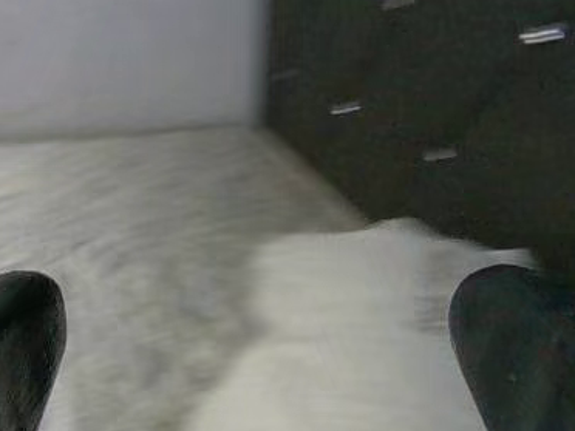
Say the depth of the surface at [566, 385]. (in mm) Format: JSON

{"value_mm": 75}

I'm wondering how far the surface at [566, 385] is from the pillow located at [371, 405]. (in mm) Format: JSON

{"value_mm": 368}

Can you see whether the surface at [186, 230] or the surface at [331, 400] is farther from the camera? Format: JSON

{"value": "surface at [186, 230]"}

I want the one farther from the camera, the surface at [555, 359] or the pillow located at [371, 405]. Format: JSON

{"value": "pillow located at [371, 405]"}

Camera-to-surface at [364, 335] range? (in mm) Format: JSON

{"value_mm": 494}

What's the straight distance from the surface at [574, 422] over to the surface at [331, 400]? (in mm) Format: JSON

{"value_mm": 374}

